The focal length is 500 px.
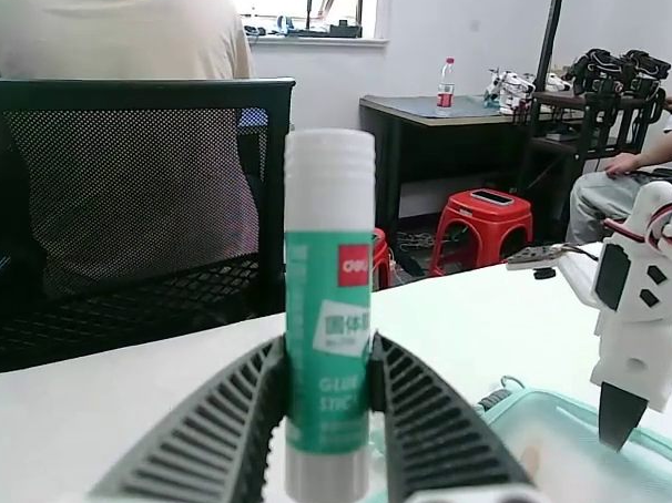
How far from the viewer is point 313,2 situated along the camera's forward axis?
6.751 feet

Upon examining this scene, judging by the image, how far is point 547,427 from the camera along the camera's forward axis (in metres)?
0.406

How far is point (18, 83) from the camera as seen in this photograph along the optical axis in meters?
0.550

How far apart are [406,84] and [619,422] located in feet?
7.211

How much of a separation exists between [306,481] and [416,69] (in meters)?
2.394

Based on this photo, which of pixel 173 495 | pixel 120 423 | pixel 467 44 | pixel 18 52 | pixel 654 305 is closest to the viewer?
pixel 173 495

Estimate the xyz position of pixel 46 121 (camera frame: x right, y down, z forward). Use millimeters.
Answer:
(-353, -159, 603)

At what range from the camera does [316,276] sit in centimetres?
11.8

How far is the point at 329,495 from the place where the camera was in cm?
12.1

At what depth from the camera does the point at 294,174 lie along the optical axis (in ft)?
0.398

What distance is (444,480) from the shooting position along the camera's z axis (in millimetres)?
83

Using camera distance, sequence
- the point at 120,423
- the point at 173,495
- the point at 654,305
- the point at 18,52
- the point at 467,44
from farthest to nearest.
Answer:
the point at 467,44
the point at 18,52
the point at 120,423
the point at 654,305
the point at 173,495

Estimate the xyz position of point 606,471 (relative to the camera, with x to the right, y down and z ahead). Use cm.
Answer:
(19.6, 15.9, 37.3)

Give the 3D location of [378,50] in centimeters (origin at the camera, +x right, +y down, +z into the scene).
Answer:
(18.7, -88.2, 220.7)

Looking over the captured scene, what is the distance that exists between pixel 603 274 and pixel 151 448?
0.289m

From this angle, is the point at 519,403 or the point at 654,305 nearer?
the point at 654,305

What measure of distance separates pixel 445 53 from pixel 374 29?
0.385 meters

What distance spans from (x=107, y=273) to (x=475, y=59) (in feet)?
7.059

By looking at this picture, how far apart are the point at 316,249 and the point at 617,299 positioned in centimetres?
24.6

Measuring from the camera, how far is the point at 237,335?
506 millimetres

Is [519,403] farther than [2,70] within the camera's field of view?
No

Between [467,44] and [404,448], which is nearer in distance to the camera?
[404,448]

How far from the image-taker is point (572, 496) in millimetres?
360
